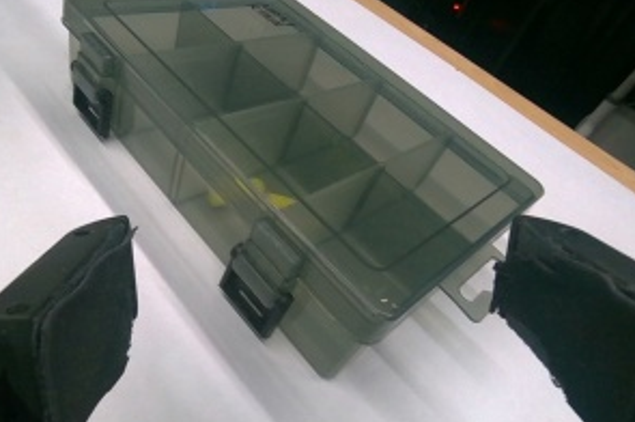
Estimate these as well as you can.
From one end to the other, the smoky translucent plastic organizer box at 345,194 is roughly 8 in.
